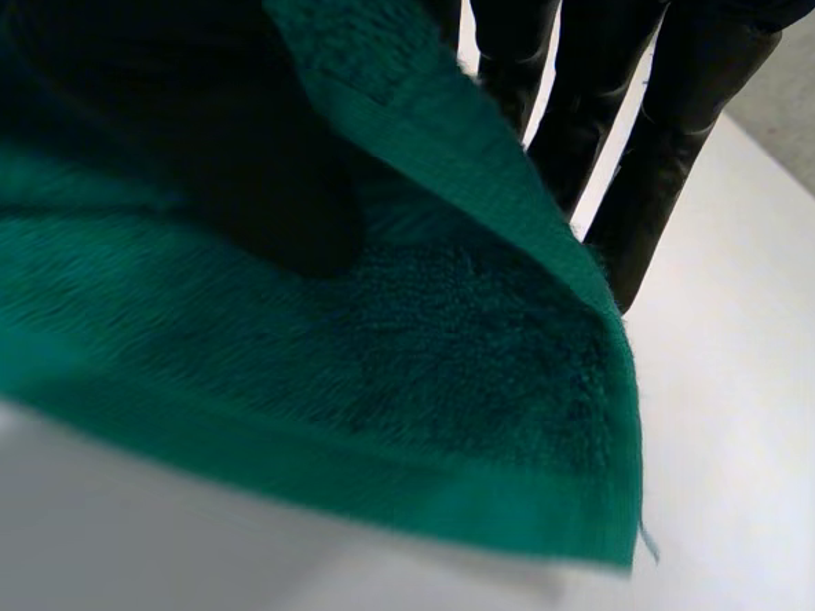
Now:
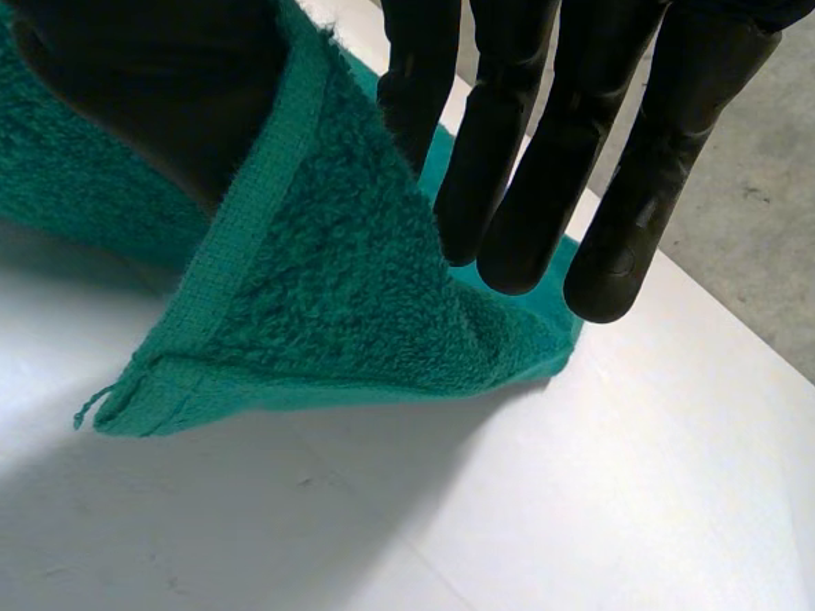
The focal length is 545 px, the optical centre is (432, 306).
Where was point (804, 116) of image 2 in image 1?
out of view
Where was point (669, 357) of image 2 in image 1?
[734, 218]
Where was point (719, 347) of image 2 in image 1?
[800, 230]
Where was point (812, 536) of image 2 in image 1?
out of view
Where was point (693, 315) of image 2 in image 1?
[776, 198]
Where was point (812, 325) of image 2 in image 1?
out of view
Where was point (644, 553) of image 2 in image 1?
[654, 335]
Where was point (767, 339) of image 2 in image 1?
out of view
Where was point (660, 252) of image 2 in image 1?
[752, 141]
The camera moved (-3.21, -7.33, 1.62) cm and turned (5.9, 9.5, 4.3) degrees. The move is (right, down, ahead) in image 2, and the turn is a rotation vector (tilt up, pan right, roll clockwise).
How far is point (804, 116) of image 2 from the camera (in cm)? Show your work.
In image 1: out of view, so can't triangulate
Depth: about 52.6 cm
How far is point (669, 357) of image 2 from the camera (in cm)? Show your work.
In image 1: (734, 218)
Lens distortion: small
With the camera's turn undone = (734, 218) rotated by (-5.9, -9.5, -4.3) degrees = (617, 262)
Disparity in y = 262 - 357 = -95 px
Pixels from centre = 262 - 306 = -44 px
Depth = (focal length * move down - pixels from centre * move ahead) / disparity = (545 * (-7.33) - (-44) * 1.62) / (-95) = (-3994.85 - (-71.28)) / (-95) = -3923.57 / (-95) = 41.3 cm
